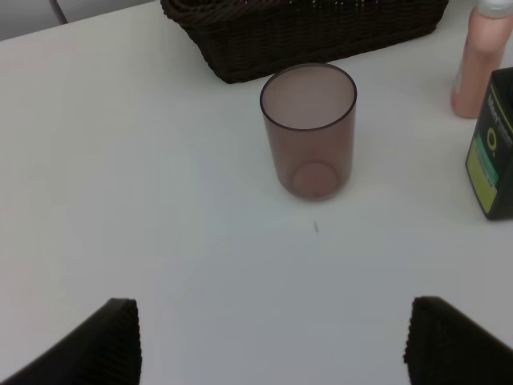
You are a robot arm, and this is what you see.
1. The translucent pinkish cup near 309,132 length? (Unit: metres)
0.108 meters.
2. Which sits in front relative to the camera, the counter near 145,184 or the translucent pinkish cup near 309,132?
The translucent pinkish cup.
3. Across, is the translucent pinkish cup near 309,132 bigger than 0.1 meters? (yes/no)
No.
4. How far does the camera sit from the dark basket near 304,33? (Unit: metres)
0.457 meters.
